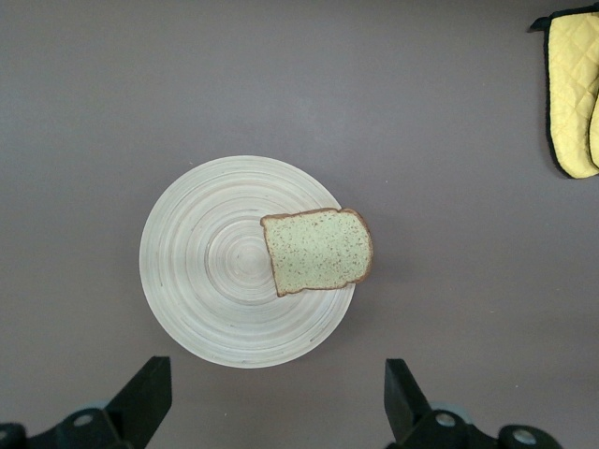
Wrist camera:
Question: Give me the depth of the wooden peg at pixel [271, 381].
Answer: not found

Question: Find a plate. Give the pixel, then the depth in m.
Answer: [205, 272], 0.523 m

